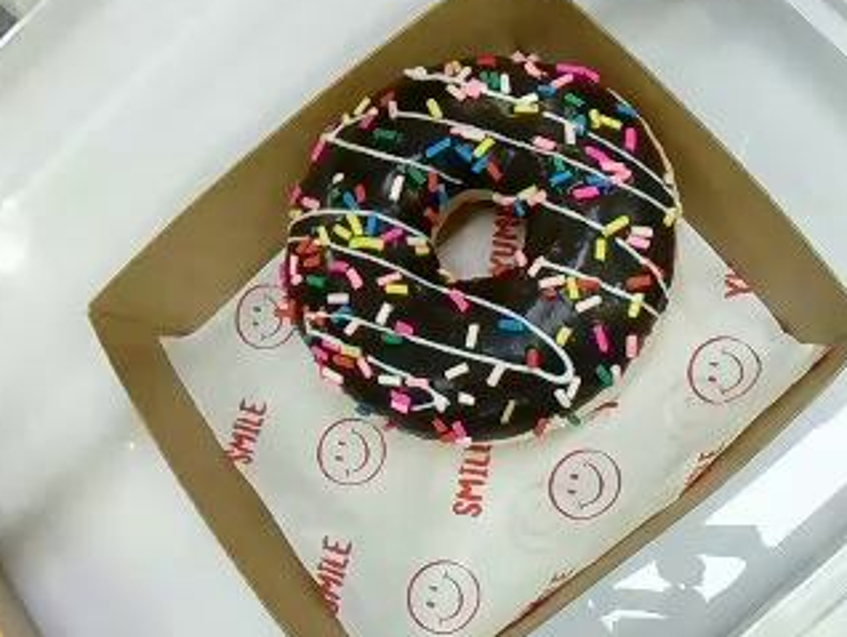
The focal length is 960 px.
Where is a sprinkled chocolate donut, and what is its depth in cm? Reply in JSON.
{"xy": [488, 358], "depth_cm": 20.4}
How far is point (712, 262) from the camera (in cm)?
23.3
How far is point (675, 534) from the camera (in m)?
0.223
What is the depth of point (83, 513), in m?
0.252
